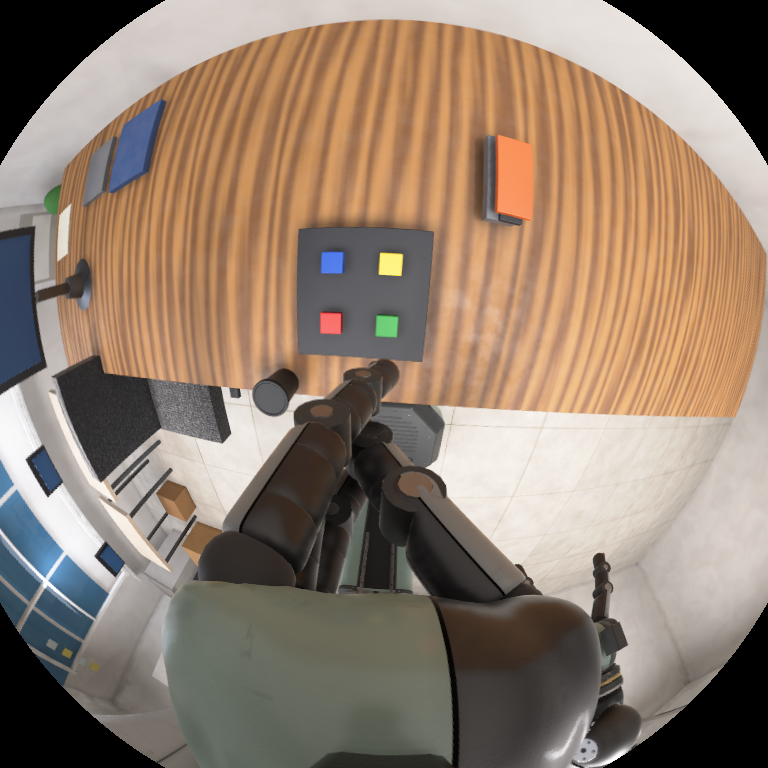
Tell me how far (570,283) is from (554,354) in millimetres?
163

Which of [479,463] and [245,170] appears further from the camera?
[479,463]

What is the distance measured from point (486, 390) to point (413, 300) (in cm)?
25.7

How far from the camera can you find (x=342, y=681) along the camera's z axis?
0.58 inches

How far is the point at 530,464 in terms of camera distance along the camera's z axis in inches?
61.12

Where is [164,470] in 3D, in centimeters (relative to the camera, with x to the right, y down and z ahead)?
(-212.8, 83.9, 186.9)

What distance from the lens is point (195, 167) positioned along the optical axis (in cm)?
36.6

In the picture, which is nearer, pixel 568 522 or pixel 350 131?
pixel 350 131

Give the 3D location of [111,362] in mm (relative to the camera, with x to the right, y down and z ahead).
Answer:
(-964, -76, 586)

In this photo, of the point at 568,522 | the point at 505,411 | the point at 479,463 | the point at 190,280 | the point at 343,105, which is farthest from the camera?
the point at 568,522

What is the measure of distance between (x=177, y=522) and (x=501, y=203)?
390.5 centimetres

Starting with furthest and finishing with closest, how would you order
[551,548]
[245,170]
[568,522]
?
[551,548], [568,522], [245,170]

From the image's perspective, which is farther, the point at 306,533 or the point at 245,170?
the point at 245,170

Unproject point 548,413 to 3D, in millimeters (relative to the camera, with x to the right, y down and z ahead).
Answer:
(996, 179, 1395)

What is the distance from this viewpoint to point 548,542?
6.419 ft

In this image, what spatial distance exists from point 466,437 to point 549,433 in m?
0.572

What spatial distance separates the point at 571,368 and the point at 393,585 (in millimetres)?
783

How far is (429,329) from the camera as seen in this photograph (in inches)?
20.04

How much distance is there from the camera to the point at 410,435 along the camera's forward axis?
1.192 meters

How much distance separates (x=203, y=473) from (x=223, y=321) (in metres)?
1.936

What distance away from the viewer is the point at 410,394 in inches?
22.31

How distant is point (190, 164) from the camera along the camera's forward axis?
1.183ft

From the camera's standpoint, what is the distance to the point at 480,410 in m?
1.409
